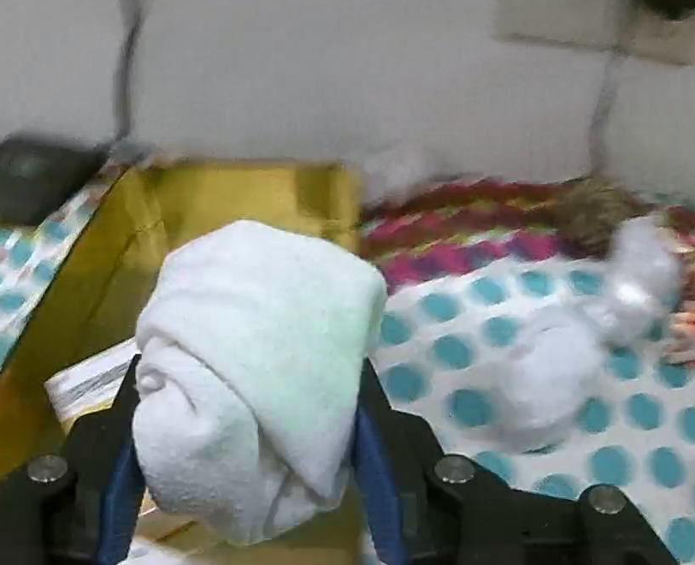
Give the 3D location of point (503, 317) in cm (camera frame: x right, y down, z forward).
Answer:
(9.4, 2.2, 30.5)

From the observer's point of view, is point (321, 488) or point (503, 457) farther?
point (503, 457)

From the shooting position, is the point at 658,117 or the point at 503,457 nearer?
the point at 503,457

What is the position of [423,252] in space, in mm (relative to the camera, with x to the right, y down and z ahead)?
(51, -19, 348)

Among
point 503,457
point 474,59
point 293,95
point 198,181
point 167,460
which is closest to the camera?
point 167,460

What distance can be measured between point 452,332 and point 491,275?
0.06 metres

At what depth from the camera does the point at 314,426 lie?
0.09 metres

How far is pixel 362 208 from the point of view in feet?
1.25

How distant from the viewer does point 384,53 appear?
36.2 centimetres

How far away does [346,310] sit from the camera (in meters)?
0.11

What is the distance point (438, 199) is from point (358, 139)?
0.268 ft

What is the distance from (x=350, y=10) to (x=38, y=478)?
35.8 cm

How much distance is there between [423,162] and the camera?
0.38 m

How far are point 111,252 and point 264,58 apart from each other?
0.613 feet

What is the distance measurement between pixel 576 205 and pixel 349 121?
0.19m

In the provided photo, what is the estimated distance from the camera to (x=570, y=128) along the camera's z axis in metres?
0.39

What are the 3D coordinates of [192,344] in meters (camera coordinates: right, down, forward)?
(-0.027, 0.011, 0.090)

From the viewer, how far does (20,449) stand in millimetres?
198

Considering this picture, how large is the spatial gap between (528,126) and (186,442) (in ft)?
1.26

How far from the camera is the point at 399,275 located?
33.2 cm

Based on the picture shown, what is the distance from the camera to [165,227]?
1.141 ft

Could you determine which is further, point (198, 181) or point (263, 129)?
point (263, 129)

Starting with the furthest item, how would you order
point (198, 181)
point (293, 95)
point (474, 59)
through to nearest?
point (293, 95), point (474, 59), point (198, 181)
